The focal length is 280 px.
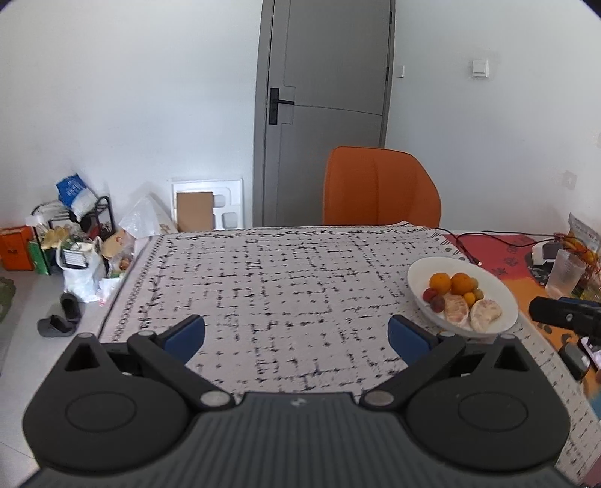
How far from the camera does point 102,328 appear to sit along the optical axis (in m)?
0.306

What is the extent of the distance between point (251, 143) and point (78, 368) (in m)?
1.734

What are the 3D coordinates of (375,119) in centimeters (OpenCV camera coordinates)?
(52.4, -88.8, 170.2)

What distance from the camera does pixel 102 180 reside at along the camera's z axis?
150.1 centimetres

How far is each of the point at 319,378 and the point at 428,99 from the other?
153.3cm

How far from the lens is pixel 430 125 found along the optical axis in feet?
4.214

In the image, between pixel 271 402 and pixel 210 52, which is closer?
pixel 271 402

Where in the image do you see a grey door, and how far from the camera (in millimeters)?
(327, 109), 1615 millimeters

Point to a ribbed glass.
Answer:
[567, 273]

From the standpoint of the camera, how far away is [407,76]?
1.385 meters

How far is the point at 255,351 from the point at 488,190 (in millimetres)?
1132

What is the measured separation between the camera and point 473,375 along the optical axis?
6.1cm

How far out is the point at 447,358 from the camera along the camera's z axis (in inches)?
2.91

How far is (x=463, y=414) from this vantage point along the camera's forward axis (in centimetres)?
4.7

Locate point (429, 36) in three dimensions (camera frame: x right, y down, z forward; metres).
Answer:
(0.738, -1.198, 1.082)

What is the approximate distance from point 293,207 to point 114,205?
126.1 cm

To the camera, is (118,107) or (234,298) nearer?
(234,298)

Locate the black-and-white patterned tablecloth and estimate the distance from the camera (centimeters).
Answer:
(286,285), 42.9 centimeters

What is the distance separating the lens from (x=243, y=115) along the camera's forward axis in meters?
1.540

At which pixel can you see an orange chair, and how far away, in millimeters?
(379, 188), 929 millimeters

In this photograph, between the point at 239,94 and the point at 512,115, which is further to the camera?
the point at 239,94
